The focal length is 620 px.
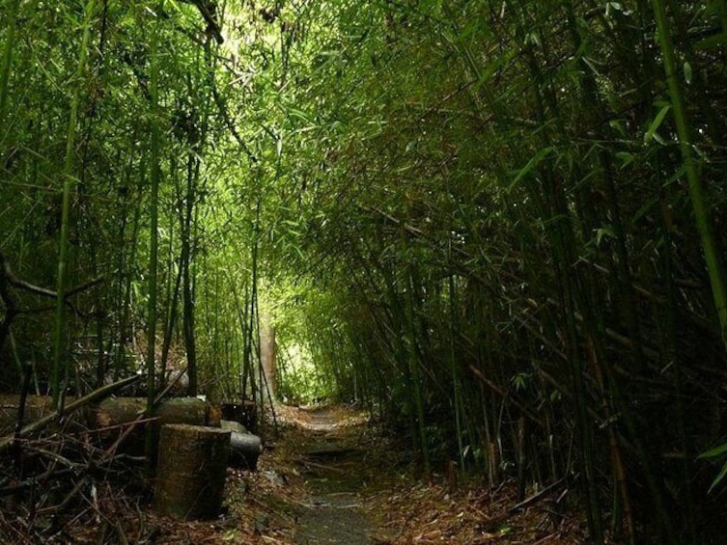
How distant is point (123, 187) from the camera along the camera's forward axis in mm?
2834

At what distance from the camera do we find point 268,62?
325cm

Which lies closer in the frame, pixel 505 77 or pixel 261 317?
pixel 505 77

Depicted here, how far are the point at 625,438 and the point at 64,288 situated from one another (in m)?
2.07

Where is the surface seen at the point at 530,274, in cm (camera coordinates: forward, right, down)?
(246, 66, 1)

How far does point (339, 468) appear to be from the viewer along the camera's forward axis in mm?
5731

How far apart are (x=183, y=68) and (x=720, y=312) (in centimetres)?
250

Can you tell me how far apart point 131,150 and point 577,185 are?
2.16 m

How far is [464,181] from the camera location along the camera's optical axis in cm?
280

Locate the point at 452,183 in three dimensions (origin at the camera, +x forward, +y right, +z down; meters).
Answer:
(2.83, 0.40, -0.40)

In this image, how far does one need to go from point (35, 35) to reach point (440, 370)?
324 centimetres

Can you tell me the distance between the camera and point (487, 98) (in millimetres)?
2114

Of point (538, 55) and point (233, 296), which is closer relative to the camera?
point (538, 55)

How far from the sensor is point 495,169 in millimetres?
2291

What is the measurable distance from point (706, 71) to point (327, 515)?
3281mm

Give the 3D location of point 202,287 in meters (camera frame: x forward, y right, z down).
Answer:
(5.90, -1.54, 0.15)

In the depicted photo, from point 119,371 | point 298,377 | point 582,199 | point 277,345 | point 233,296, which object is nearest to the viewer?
point 582,199

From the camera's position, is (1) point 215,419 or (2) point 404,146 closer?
(2) point 404,146

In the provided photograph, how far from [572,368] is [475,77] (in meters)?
1.08

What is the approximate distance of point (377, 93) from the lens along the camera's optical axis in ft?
8.37

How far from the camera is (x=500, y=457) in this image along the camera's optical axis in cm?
355

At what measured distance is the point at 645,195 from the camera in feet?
6.67

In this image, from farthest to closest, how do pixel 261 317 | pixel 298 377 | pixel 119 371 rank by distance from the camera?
1. pixel 298 377
2. pixel 261 317
3. pixel 119 371
